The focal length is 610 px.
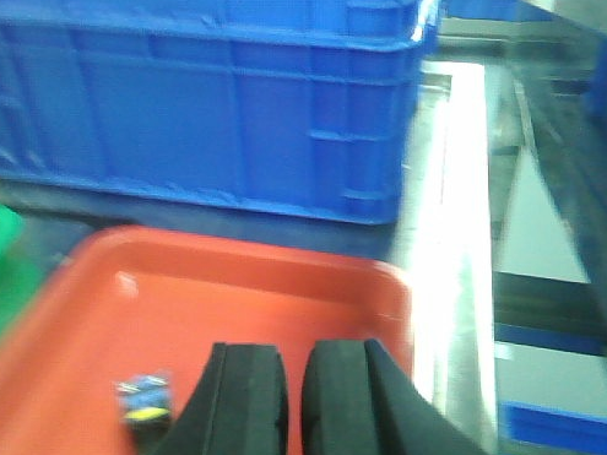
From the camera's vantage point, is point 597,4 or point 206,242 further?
point 597,4

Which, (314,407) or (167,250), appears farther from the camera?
(167,250)

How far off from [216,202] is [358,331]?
19.8 centimetres

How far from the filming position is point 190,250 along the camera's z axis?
0.47 m

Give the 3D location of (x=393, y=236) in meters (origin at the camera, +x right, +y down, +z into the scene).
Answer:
(0.077, 0.007, 0.526)

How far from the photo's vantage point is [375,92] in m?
0.47

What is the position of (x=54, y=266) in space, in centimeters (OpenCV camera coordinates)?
(-20.5, 3.2, 49.9)

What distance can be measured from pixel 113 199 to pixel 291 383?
0.29 meters

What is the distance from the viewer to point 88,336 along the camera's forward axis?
430 millimetres

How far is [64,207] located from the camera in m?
0.57

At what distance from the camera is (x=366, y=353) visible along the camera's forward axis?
0.11 meters

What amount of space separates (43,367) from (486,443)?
280 mm

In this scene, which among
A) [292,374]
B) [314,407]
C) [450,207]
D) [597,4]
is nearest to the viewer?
[314,407]

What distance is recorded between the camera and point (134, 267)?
0.48m

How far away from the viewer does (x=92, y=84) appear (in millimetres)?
522

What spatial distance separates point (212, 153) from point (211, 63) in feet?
0.28

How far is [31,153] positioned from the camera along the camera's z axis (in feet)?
1.91

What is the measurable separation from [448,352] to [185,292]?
0.20 metres

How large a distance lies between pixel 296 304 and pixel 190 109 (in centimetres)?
19.2

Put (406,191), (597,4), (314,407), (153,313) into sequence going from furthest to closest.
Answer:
(597,4) → (406,191) → (153,313) → (314,407)

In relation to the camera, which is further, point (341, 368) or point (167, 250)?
point (167, 250)

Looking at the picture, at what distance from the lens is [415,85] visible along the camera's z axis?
499 millimetres

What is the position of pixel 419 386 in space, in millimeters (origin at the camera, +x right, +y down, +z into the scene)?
(70, 96, 368)
